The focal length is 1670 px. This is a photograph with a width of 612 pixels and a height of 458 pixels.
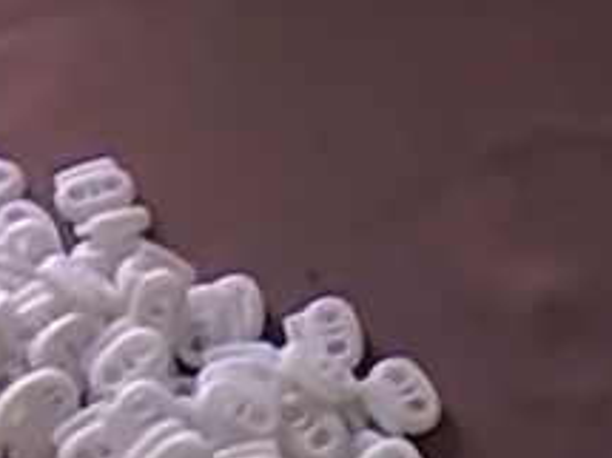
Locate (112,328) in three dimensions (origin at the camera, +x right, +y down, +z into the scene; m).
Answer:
(-0.050, 0.026, 0.426)

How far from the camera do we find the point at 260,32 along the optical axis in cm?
50.0

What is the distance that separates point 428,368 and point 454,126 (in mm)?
77

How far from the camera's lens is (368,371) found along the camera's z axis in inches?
17.10

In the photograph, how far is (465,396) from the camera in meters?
0.44

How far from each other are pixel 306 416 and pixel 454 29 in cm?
14.0

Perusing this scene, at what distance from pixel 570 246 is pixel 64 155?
145 millimetres

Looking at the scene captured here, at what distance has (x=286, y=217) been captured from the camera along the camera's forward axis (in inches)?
18.15

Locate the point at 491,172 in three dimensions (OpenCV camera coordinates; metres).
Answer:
(0.052, -0.016, 0.475)

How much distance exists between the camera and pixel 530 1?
1.654ft

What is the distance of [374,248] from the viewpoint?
1.511 feet

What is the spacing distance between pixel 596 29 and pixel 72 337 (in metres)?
0.18

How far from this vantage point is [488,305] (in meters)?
0.45

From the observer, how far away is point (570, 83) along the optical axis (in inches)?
19.15

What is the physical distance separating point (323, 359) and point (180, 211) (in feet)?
0.20

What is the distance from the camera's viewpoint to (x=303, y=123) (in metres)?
0.48

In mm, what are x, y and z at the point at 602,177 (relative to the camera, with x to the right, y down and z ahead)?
(82, -14, 470)
